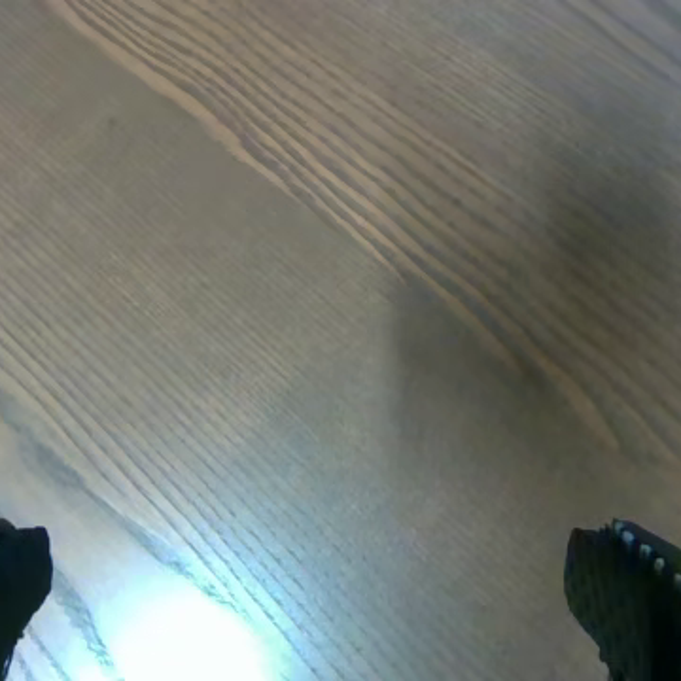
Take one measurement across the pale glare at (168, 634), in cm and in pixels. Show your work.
Actual size ≈ 6.9 cm
Edges: (116, 634), (254, 634)
Size in the image = 254 - 116 = 138 px
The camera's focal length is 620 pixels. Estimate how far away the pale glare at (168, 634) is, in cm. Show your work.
Distance = focal length × actual size / size in the image = 620 × 6.9 / 138 = 31.0 cm
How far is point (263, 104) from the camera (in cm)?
36.2
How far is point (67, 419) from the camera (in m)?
0.328
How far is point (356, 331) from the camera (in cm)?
32.7
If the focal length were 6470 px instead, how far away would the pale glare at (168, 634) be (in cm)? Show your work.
Distance = focal length × actual size / size in the image = 6470 × 6.9 / 138 = 323.5 cm
